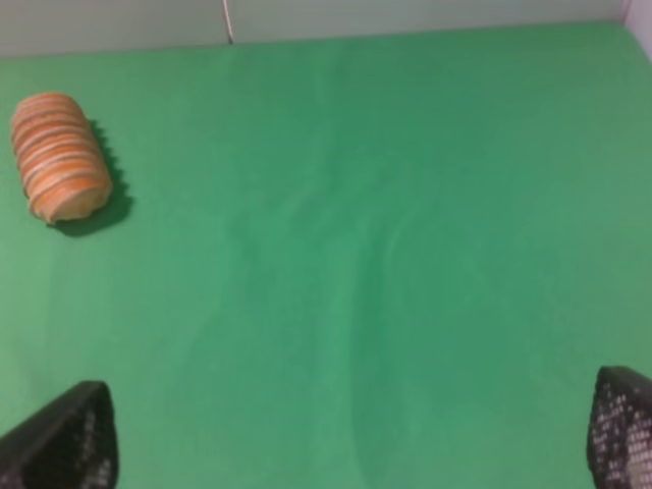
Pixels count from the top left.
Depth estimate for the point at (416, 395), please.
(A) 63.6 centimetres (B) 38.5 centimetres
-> B
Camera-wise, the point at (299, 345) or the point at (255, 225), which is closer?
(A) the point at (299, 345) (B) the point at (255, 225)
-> A
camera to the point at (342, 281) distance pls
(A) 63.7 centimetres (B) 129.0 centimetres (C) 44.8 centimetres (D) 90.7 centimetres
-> C
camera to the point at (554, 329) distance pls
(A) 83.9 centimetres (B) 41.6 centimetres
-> B
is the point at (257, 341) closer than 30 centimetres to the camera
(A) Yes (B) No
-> B
